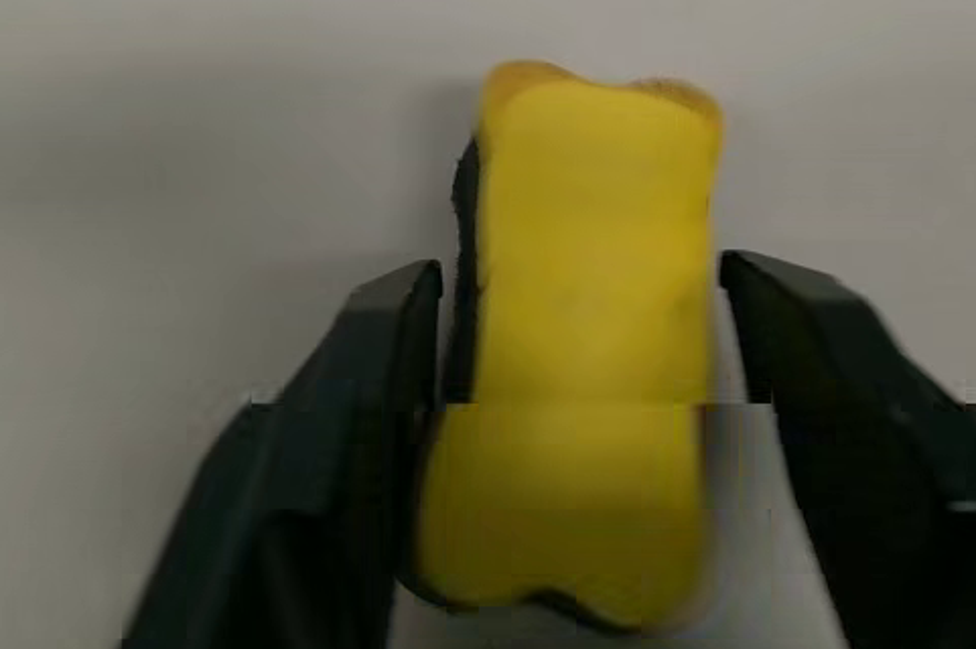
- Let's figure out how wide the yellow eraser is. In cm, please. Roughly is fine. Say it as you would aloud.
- three centimetres
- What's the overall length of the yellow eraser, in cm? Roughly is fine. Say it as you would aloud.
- seven centimetres
